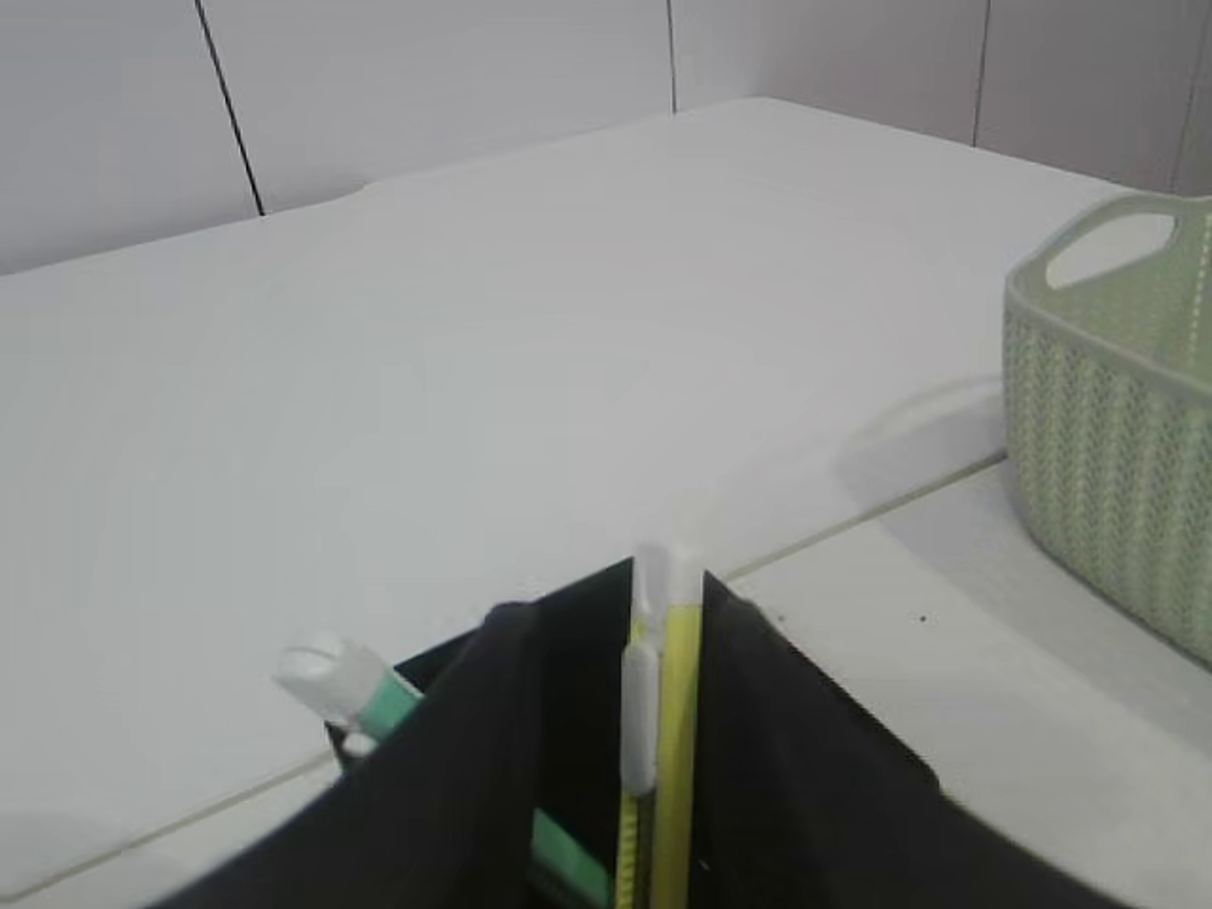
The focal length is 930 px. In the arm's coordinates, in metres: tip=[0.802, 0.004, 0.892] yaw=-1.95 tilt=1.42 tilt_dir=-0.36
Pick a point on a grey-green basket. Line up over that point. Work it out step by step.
Grey-green basket: pixel (1108, 351)
Going straight down, the gripper lands: below the picture
Error right in the picture ≈ 0.131 m
Error up in the picture ≈ 0.145 m
Picture right, in the arm's axes = (cos(yaw), sin(yaw)) = (cos(-1.95), sin(-1.95)) = (-0.370, -0.929)
Picture up, in the arm's axes = (-sin(yaw), cos(yaw)) = (0.929, -0.370)
Move = error right · picture right + error up · picture up = 0.131 · (-0.370, -0.929) + 0.145 · (0.929, -0.370) = (0.086, -0.175) m
New position = tip + move = (0.802, 0.004) + (0.086, -0.175) = (0.888, -0.171) m
Length of the move = √(0.086² + (-0.175)²) = 0.195 m
Lined up before the move (within 0.02 m)? 0.195 ≥ 0.02, so no
